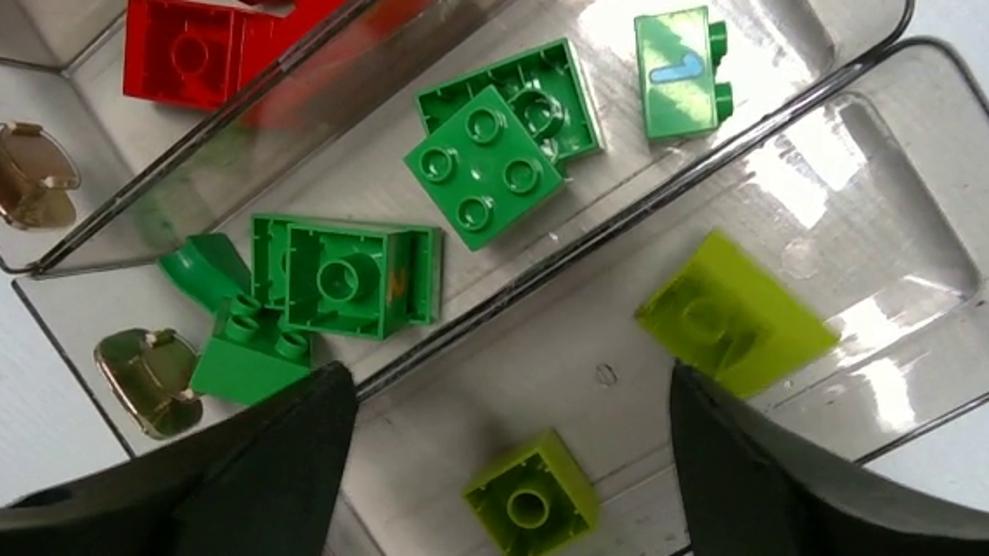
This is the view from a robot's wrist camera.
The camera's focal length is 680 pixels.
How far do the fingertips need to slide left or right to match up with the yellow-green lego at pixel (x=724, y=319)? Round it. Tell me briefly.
Looks like 6 centimeters right.
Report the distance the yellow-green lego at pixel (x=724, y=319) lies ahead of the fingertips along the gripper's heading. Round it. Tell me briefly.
4 centimeters or so.
